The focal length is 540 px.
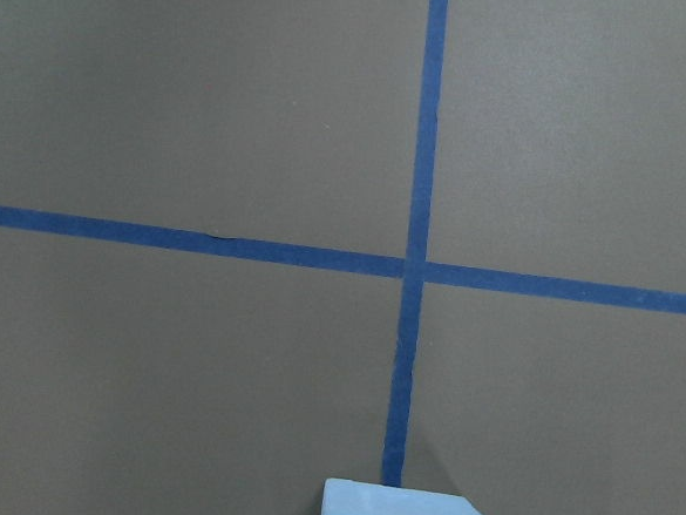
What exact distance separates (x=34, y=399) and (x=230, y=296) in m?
0.100

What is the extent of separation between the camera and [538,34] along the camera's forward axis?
285 millimetres

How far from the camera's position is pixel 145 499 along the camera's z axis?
239mm

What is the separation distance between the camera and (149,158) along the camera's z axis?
0.889 feet

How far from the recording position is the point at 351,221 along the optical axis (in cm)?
26.4

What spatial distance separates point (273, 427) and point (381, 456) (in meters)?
0.050

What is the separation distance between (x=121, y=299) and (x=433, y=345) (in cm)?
14.9

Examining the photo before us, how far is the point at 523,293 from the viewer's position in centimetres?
25.7

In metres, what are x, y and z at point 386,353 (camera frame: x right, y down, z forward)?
(0.020, 0.045, 0.251)

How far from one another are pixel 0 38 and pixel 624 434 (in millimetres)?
367

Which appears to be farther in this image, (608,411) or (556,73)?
(556,73)

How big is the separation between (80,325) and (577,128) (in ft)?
0.858

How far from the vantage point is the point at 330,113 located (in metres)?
0.275

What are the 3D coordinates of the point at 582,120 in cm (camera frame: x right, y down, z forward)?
(12.2, -7.0, 27.4)

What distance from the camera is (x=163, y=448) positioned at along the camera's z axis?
0.243m

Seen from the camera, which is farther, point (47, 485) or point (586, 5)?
point (586, 5)

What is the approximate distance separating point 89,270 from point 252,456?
0.117 meters

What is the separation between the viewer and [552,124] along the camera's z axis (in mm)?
274

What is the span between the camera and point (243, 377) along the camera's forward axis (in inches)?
9.82

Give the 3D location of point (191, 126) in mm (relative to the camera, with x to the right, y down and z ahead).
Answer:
(-76, -66, 274)

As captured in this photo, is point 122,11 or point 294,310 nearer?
point 294,310
